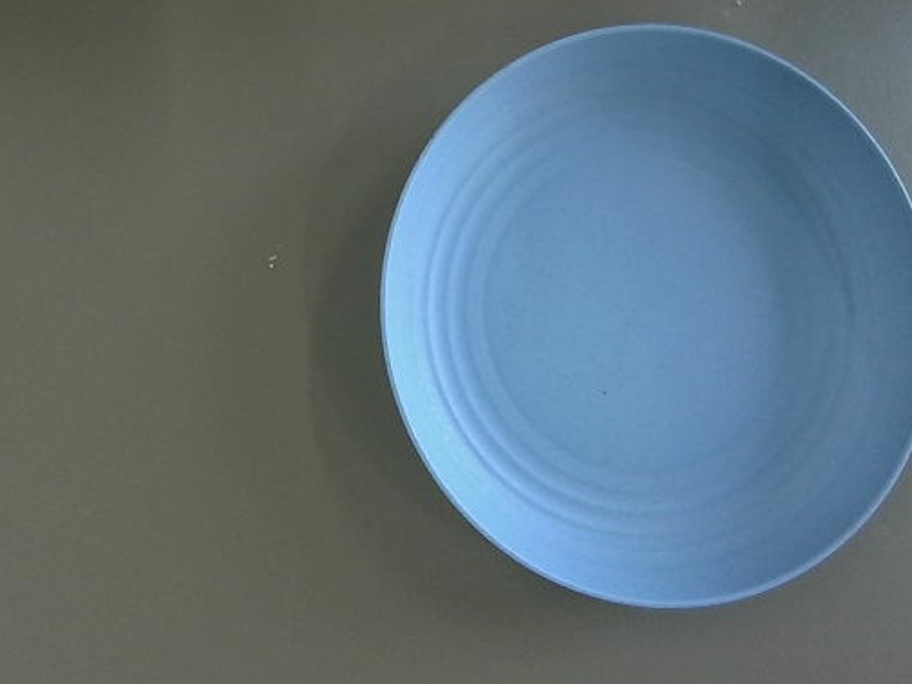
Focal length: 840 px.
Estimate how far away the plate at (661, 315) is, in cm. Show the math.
True span ≈ 22.4 cm
Opposite edges: (659, 26), (659, 607)
Apparent span = 607 − 26 = 581 px
Distance = focal length × true span ÷ apparent span = 840 × 22.4 ÷ 581 = 32.4 cm
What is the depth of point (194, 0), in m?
0.339
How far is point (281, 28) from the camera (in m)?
0.343
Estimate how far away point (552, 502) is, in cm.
33.1
